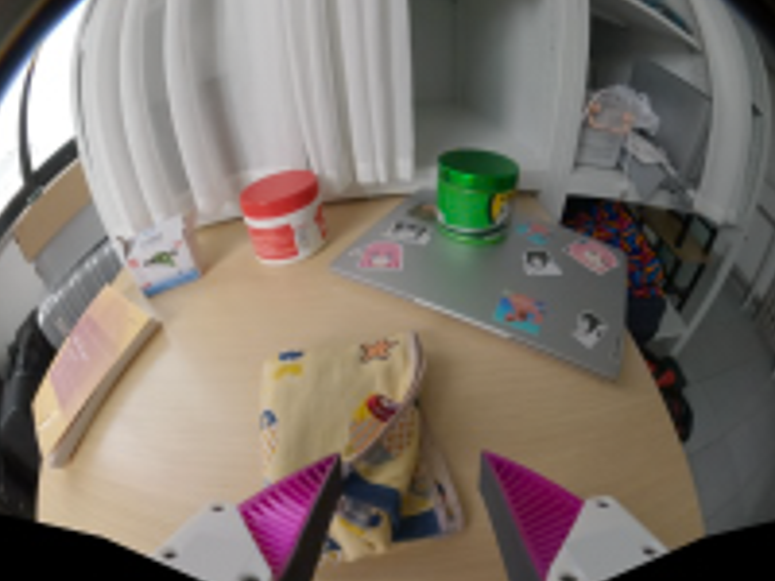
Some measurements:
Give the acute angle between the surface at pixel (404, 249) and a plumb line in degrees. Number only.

88

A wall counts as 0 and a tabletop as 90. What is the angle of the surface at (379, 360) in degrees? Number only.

83

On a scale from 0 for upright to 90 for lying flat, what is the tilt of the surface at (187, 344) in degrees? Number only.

90

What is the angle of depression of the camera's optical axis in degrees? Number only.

42

